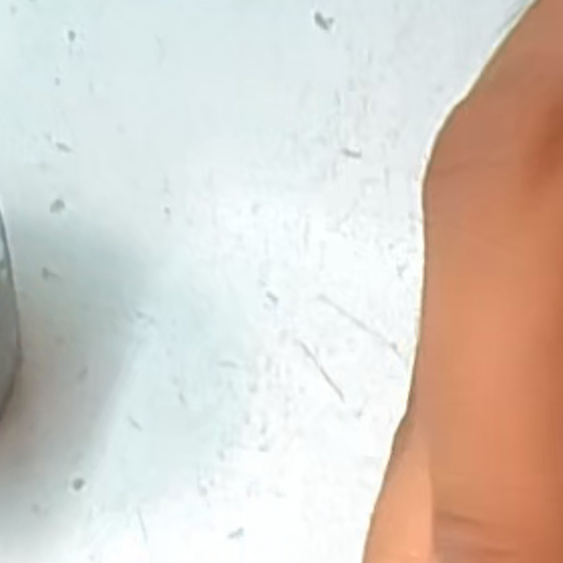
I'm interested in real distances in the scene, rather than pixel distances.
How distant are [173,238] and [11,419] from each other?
39 millimetres

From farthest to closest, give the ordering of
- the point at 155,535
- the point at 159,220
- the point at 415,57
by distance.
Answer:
the point at 415,57 > the point at 159,220 > the point at 155,535

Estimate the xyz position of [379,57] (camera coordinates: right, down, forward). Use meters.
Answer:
(0.017, -0.040, 0.208)

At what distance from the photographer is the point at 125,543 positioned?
16.1 cm

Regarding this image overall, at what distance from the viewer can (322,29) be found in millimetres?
209

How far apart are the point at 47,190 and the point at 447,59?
0.247 feet

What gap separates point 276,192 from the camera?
7.60 inches

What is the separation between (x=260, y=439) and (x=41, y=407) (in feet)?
0.107

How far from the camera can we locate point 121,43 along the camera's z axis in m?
0.201

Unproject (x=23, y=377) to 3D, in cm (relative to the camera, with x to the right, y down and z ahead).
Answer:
(-3.8, 1.4, 17.0)

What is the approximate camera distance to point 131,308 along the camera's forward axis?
0.584ft

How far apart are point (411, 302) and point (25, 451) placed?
0.064m

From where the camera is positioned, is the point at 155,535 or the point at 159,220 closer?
the point at 155,535

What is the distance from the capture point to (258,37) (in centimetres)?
20.7

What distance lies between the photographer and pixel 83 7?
0.204 m

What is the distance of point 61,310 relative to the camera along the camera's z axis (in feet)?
0.577

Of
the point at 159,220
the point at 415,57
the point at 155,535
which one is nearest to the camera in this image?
the point at 155,535

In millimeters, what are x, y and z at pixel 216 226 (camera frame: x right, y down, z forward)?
(-11, -9, 188)

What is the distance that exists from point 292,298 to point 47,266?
3.9 cm

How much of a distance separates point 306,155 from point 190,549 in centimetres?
7.0

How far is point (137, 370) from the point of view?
6.82 inches

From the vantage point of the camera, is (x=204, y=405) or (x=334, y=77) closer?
(x=204, y=405)

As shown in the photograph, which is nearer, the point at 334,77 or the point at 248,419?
the point at 248,419
